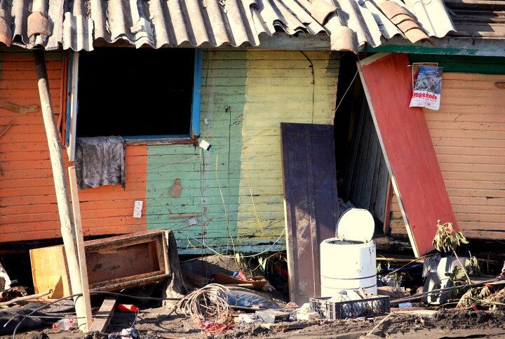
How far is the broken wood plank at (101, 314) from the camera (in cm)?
1352.3
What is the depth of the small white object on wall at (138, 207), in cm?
1689.1
